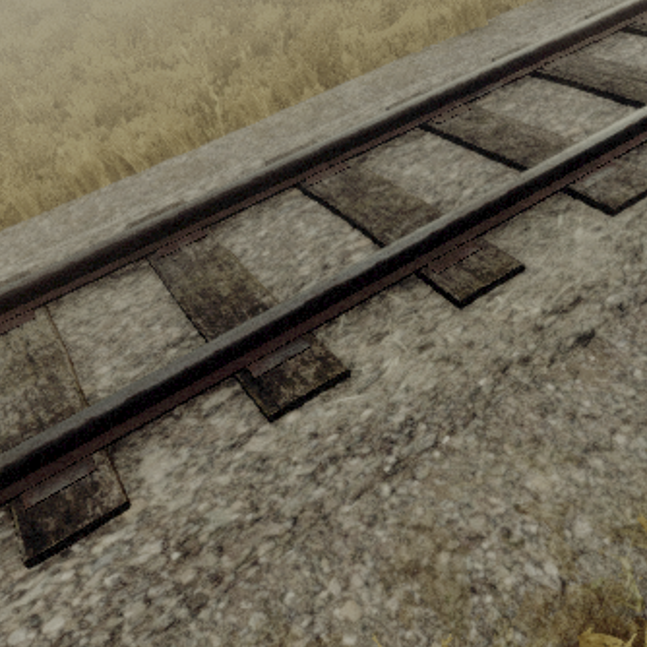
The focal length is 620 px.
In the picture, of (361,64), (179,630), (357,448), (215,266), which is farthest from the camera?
(361,64)

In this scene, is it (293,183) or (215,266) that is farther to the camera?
(293,183)

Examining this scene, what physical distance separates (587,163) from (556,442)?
2.19m

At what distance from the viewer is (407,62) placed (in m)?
6.76

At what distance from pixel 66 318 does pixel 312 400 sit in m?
1.97

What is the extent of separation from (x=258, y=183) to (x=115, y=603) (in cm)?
303

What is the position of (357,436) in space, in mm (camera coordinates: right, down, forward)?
(178, 560, 2999)

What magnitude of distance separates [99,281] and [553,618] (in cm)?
358

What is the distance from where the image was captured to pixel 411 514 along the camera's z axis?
2.73 metres

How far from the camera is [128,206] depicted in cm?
561

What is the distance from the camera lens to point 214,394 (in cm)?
339

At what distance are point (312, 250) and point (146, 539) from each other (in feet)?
6.97

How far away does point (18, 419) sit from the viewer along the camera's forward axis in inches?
138

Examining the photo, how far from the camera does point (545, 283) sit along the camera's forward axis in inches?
136

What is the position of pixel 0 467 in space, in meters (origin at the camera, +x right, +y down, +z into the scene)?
(-1.49, 0.68, 3.02)

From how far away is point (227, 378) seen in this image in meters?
3.37

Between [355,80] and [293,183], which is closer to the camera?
[293,183]

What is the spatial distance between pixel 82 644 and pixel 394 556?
4.35 ft

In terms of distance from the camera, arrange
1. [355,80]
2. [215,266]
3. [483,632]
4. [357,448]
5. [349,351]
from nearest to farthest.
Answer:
[483,632] < [357,448] < [349,351] < [215,266] < [355,80]

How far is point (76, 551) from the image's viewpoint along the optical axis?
285cm

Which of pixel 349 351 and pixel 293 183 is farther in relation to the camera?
pixel 293 183

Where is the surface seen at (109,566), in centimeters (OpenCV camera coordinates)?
(-92, 107, 275)

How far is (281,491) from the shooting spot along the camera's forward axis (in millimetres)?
2875
